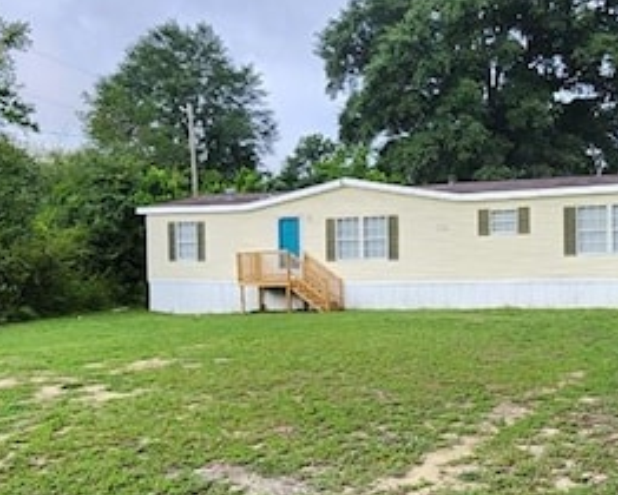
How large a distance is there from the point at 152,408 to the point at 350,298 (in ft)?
32.7

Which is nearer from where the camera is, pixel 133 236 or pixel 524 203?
pixel 524 203

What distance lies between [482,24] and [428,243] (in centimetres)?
1365

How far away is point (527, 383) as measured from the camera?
6094 millimetres

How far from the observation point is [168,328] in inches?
484

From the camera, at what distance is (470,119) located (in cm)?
2322

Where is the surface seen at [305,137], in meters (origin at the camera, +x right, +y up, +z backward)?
(-0.13, 4.69, -27.59)

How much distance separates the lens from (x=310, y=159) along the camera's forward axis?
27244 millimetres

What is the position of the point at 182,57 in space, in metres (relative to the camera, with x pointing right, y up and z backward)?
(-6.78, 10.15, -34.66)

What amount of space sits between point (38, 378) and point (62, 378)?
281 millimetres

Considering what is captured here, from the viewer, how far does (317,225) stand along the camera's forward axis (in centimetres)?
1547

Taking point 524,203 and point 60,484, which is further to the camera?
point 524,203

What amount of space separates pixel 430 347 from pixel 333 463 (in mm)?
4610

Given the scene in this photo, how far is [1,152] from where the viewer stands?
18.2 metres

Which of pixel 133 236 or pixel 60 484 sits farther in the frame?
pixel 133 236

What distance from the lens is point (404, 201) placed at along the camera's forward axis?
48.5 feet

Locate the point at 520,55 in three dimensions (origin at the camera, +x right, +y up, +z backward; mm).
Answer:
(8209, 7390, -24600)

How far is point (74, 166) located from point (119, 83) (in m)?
11.7

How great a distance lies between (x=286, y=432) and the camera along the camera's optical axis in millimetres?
4755

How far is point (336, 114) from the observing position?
26789 mm

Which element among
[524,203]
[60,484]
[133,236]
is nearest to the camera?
[60,484]

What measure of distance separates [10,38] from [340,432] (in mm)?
17854

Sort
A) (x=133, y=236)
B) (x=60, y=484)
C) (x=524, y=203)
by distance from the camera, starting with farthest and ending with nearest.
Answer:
(x=133, y=236) > (x=524, y=203) > (x=60, y=484)
